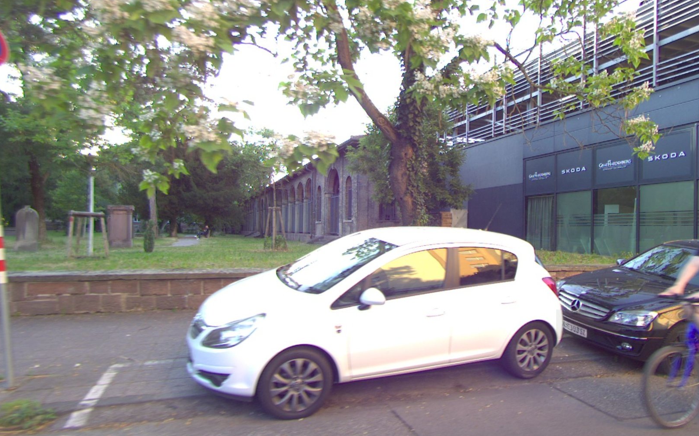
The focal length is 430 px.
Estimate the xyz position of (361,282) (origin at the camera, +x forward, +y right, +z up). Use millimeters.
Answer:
(3794, 114, -552)

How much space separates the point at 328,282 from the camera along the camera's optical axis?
3.94m

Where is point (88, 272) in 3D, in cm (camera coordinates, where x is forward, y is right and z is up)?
(666, -390, -79)

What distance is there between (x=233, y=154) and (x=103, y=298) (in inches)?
1459

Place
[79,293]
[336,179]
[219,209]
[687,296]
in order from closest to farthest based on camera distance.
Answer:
1. [687,296]
2. [79,293]
3. [336,179]
4. [219,209]

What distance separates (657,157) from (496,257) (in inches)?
464

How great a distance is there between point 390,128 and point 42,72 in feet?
21.4

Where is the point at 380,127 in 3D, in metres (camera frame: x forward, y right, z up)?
(9.38, 0.69, 1.90)

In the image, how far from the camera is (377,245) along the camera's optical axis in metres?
4.08

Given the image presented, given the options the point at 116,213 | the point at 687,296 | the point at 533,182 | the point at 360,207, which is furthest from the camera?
the point at 360,207

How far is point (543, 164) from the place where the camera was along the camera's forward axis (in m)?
17.2

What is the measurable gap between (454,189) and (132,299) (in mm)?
14490

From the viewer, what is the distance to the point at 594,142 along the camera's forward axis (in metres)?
14.9

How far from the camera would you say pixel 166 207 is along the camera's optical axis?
43.1 meters

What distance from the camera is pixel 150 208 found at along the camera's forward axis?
40.4 m

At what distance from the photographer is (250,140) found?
1794 inches

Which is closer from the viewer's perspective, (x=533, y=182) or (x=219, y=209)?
(x=533, y=182)

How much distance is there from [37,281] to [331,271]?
5.10m

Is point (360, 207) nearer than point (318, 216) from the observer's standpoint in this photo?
Yes

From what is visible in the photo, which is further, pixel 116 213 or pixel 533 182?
pixel 116 213

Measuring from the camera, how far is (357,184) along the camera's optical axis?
23.0 m

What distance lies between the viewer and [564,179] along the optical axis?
1610 centimetres

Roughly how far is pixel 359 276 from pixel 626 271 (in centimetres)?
413
